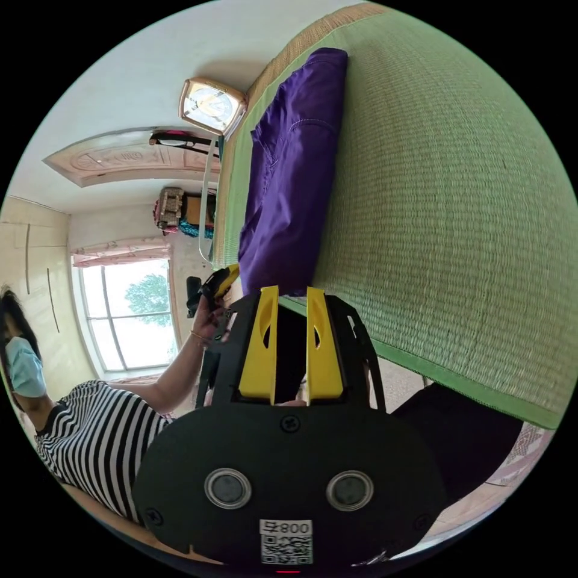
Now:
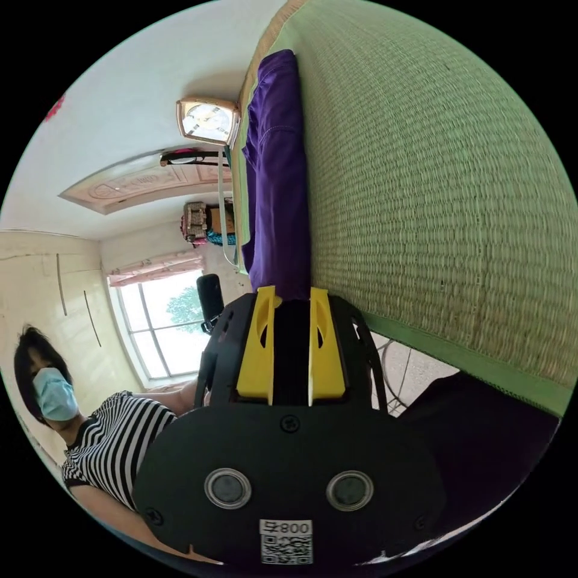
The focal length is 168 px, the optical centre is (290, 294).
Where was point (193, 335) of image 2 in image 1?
[149, 326]
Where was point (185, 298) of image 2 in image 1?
[145, 286]
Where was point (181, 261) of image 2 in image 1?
[148, 247]
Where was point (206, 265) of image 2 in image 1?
[173, 255]
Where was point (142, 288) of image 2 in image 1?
[105, 272]
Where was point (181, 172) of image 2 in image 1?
[167, 154]
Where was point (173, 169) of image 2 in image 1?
[159, 150]
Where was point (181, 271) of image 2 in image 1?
[147, 258]
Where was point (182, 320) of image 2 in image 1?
[140, 308]
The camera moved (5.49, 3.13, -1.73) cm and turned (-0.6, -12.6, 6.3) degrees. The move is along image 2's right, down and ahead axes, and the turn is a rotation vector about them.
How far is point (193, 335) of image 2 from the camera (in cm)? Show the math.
Match in image 1: (149, 326)
Lens distortion: too large to triangulate
Depth ≈ 307.1 cm
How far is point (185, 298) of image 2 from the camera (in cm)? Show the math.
Match in image 1: (145, 286)
Lens distortion: too large to triangulate
Depth ≈ 284.5 cm
